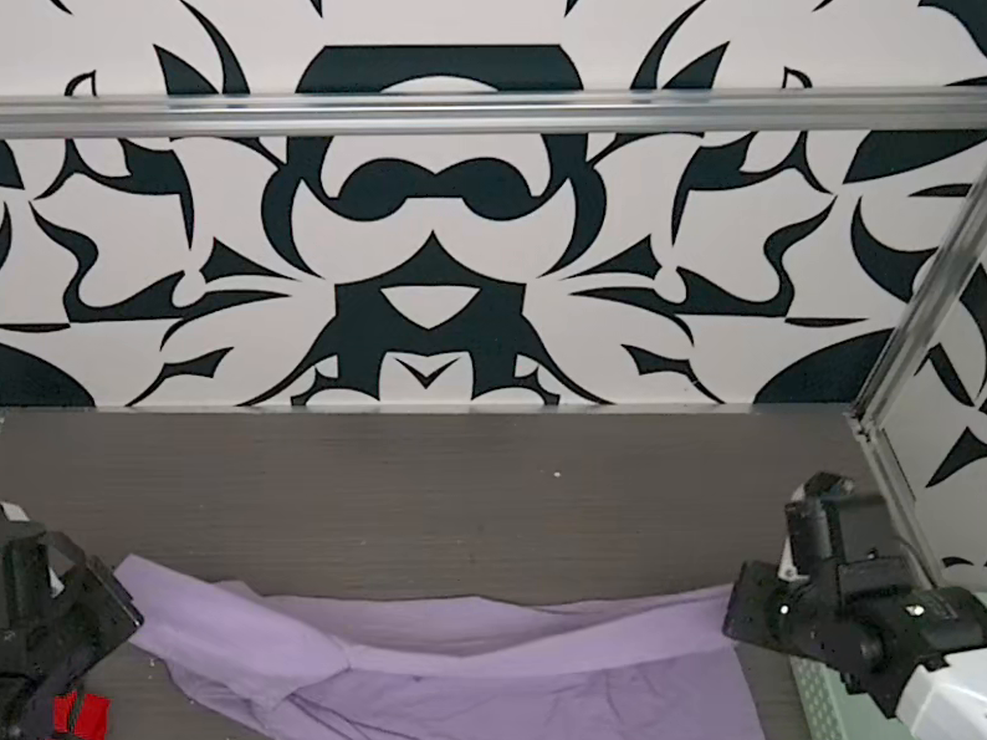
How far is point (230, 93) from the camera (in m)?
0.956
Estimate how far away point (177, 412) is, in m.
1.260
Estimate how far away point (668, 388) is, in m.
1.264
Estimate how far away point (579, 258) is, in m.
1.114
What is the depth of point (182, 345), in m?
1.202
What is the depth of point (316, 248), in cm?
110.5
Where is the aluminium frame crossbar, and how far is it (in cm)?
(449, 112), 91.4 cm
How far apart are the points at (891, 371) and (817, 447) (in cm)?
12.8
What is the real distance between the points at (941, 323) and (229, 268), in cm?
85.7
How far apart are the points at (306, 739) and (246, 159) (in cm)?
61.1
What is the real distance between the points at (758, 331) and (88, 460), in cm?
88.5
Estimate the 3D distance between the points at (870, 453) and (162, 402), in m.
0.946
